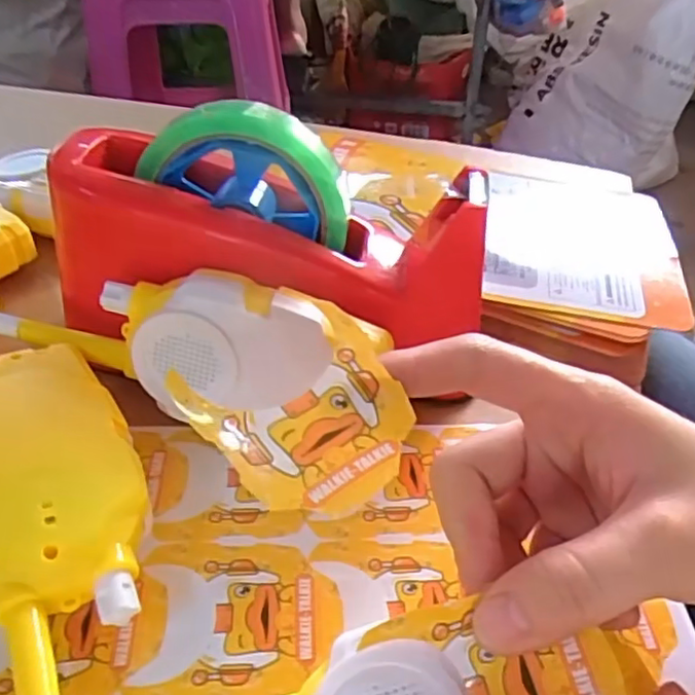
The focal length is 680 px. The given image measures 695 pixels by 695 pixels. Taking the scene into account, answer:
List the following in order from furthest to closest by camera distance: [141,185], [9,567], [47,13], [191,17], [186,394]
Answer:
[47,13] → [191,17] → [141,185] → [9,567] → [186,394]

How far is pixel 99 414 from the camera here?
259 millimetres

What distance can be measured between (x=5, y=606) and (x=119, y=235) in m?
0.16

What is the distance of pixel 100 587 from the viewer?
8.59 inches

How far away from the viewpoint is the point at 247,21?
110.4 centimetres

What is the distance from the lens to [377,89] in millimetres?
1476

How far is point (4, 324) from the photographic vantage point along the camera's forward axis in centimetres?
29.6

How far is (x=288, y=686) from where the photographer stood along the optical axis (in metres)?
0.22

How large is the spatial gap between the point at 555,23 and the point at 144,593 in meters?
1.33

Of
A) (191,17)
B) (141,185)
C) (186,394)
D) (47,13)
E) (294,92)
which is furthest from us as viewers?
(294,92)

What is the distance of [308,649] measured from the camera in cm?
22.8

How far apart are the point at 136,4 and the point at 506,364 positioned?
41.31 inches

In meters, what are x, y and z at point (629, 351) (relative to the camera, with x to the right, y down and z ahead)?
(0.143, 0.002, 0.343)

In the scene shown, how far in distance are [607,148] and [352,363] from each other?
1.34 m

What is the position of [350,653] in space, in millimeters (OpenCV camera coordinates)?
(1, 88, 195)

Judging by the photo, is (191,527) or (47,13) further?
(47,13)

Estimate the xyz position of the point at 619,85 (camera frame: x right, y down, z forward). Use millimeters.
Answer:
(482, -464, 1203)

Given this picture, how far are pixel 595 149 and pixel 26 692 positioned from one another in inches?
55.33

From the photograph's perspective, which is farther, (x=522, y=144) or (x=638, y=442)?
(x=522, y=144)

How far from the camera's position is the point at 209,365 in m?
0.28

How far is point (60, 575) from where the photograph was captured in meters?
0.22

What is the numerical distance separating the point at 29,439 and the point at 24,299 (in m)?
0.16
